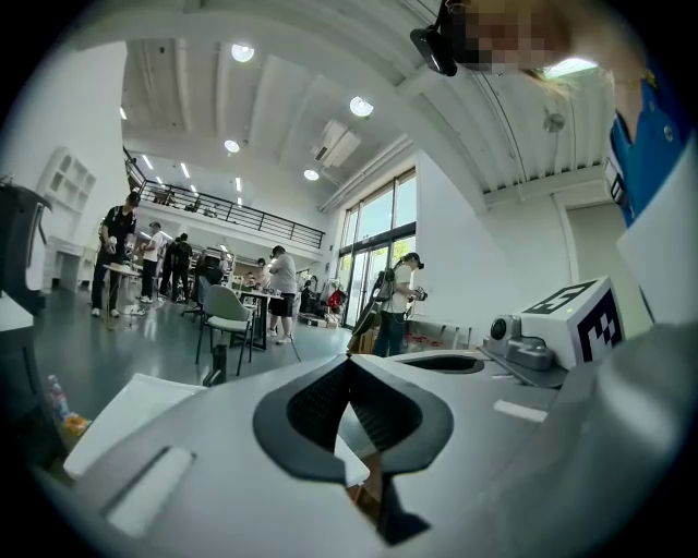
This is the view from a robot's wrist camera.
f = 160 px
What's the camera depth reading for pixel 402,202?
3.94 m

What's the camera depth reading for pixel 255,186?
5.42 m

How far back from the lens is pixel 405,157?
3.61 m

How far is pixel 206,217 away from pixel 255,186?
2.16 m

depth of pixel 332,187 relative to pixel 243,363, how much more
4.95 m

I want to know how far pixel 287,276 is from pixel 402,202.
3.36 m

